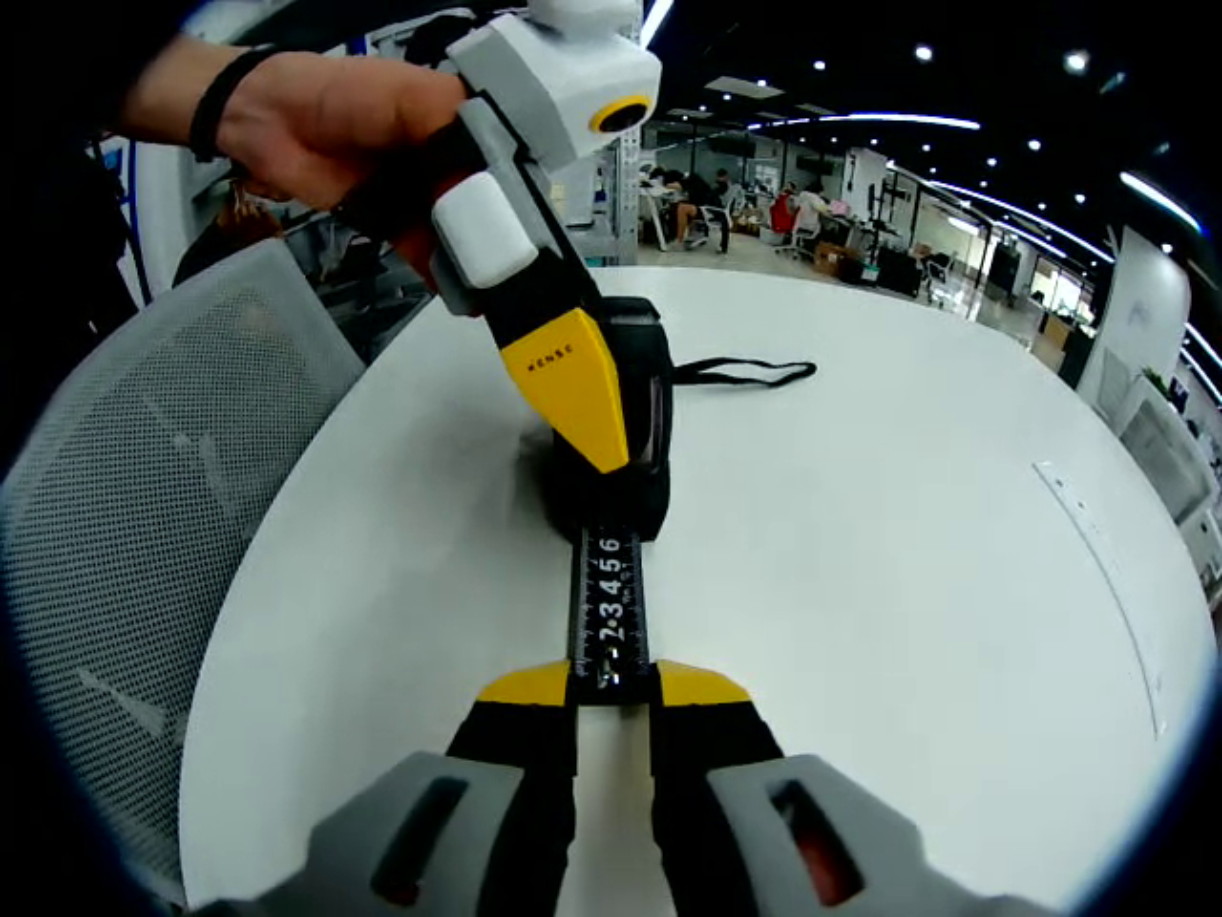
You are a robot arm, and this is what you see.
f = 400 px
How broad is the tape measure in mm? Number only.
24

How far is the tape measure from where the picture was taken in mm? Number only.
117

